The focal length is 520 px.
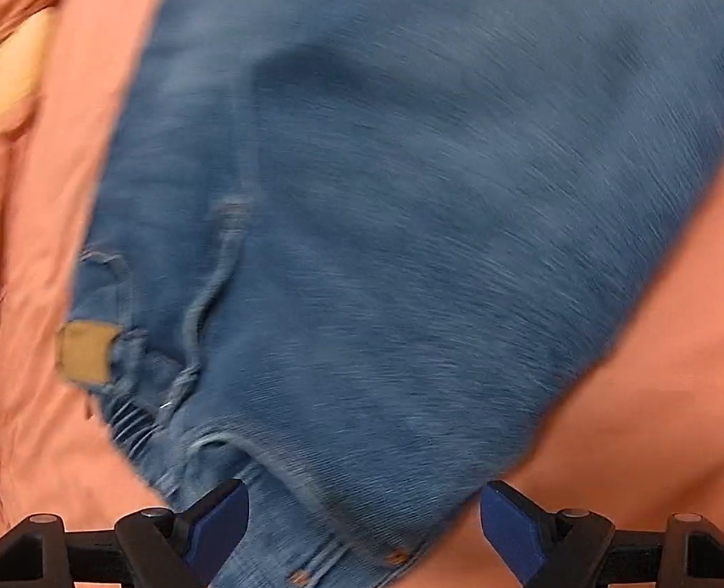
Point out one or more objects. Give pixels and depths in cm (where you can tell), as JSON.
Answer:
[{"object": "jeans", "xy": [431, 181]}, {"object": "yellow cushion", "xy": [10, 78], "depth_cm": 55.0}]

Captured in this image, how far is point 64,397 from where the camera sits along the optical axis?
14.30 inches

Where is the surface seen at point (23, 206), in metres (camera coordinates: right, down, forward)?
(-0.369, -0.112, 0.466)

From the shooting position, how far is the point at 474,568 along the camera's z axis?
0.509 ft

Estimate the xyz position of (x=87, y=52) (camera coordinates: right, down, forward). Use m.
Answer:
(-0.258, -0.243, 0.398)

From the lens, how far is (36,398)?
408 millimetres

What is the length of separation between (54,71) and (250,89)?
15.28 inches

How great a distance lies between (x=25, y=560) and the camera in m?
0.07

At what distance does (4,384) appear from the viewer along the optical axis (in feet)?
1.56

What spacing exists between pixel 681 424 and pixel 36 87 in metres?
0.68

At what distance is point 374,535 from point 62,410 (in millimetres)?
320

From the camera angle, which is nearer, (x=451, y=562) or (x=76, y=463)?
(x=451, y=562)

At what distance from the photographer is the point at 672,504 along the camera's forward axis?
124 mm

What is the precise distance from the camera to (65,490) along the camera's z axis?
0.36 metres

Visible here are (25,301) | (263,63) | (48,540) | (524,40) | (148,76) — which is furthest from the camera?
(25,301)

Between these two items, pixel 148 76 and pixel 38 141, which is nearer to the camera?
pixel 148 76

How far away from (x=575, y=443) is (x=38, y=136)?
57.2cm

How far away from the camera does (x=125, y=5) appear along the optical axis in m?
0.36
